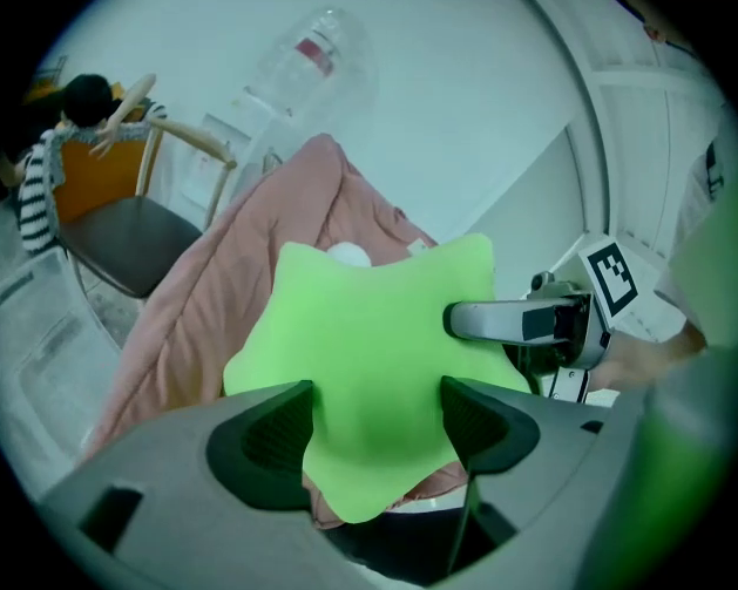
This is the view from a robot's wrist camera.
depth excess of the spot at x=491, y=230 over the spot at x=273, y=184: 760 millimetres
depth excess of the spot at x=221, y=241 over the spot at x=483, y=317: 121 millimetres
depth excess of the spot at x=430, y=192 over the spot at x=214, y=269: 650 millimetres
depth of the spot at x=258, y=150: 457 millimetres
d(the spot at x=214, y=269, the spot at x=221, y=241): 48 millimetres
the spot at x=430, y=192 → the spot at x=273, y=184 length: 840 millimetres
